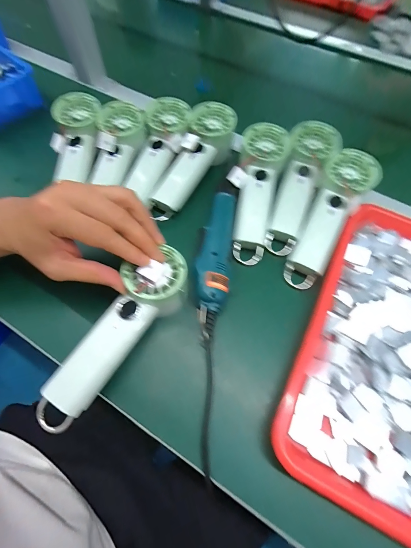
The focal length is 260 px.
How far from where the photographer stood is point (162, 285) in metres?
0.262

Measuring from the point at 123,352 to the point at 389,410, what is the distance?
0.265 meters

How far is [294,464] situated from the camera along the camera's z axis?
0.730ft

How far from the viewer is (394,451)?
0.787 feet

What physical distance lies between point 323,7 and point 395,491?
1147mm

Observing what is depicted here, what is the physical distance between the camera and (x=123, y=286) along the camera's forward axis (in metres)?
0.259

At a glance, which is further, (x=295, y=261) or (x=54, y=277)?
(x=295, y=261)

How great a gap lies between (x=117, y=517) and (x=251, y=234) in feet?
1.299

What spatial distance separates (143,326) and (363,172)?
0.335 m

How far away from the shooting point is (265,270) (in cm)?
33.1

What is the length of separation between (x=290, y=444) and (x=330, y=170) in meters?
0.325

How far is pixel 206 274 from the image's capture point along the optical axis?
0.288 m

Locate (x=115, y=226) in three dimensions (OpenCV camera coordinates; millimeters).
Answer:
(-81, -43, 235)

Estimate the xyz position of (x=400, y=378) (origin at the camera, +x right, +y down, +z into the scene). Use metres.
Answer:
(0.195, 0.105, 0.260)

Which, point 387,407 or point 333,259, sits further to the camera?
point 333,259

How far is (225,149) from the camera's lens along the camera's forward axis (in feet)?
1.307

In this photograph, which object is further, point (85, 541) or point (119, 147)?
point (119, 147)

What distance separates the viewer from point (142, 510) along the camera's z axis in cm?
33.7

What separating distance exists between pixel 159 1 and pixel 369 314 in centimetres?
91.4

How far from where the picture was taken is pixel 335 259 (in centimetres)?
31.5

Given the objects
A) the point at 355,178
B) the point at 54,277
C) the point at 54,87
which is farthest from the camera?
the point at 54,87

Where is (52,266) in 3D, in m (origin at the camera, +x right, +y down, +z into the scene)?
(-0.139, -0.007, 0.236)

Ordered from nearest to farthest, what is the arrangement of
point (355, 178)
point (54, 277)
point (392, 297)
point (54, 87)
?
point (54, 277) → point (392, 297) → point (355, 178) → point (54, 87)
